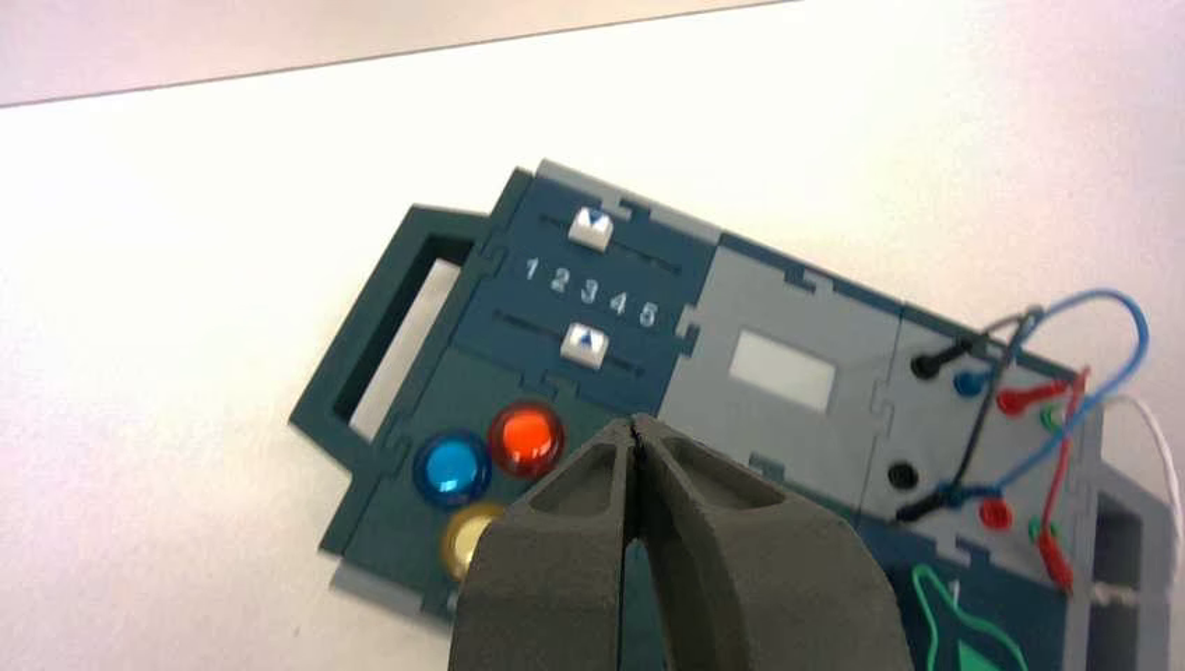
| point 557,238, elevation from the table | 3.4 in. |
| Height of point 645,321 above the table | 3.4 in. |
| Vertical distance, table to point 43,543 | 0.0 in. |
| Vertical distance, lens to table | 13.7 in. |
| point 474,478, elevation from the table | 3.6 in. |
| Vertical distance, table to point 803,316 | 3.4 in. |
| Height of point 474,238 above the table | 3.4 in. |
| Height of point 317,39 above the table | 0.8 in. |
